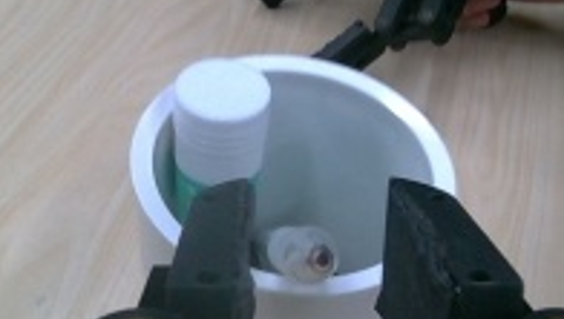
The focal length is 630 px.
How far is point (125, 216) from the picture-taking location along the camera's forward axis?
0.260 m

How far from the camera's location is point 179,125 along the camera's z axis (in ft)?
0.537

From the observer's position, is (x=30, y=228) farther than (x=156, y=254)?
Yes

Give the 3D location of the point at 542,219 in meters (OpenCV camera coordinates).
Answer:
(0.120, 0.028, 0.292)

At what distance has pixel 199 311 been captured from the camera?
0.072 m

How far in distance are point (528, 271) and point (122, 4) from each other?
0.862 ft

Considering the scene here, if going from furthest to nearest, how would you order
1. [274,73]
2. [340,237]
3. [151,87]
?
[151,87] > [340,237] > [274,73]

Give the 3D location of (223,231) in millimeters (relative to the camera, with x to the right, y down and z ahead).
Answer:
(-8, 10, 86)

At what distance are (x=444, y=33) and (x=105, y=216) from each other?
0.589ft

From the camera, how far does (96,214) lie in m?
0.259

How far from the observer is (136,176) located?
0.502 ft

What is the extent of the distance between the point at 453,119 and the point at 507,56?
0.256 ft

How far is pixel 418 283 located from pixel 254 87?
9.1 centimetres

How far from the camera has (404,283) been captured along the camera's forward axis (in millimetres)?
93

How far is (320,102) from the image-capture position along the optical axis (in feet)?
0.647

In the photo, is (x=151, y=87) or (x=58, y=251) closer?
(x=58, y=251)

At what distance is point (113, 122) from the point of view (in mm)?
299

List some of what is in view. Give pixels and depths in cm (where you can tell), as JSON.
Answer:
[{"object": "white-capped tube", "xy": [220, 122], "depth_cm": 15.8}, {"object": "cup", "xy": [398, 145], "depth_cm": 18.7}, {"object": "grey pen", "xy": [303, 251]}]
